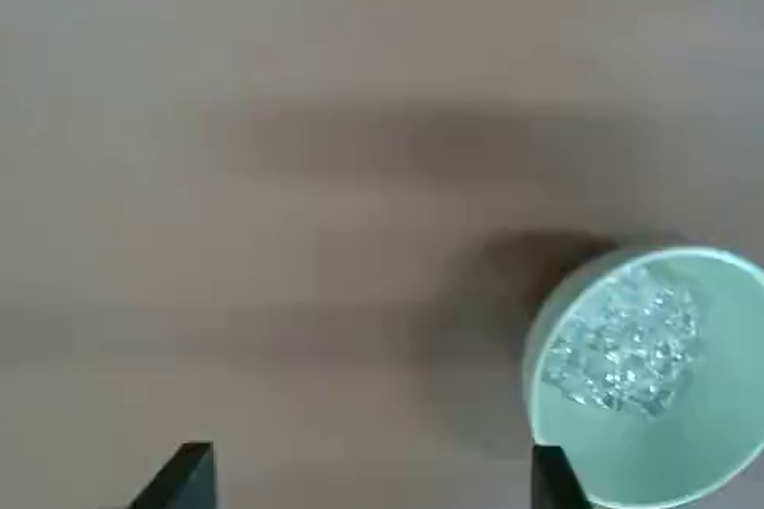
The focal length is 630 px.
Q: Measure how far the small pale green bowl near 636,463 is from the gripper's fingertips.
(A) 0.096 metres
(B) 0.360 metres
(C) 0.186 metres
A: (C) 0.186 metres
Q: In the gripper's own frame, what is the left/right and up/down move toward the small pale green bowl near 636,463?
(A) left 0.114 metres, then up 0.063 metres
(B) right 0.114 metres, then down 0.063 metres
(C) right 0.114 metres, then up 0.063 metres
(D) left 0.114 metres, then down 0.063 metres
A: (B) right 0.114 metres, then down 0.063 metres
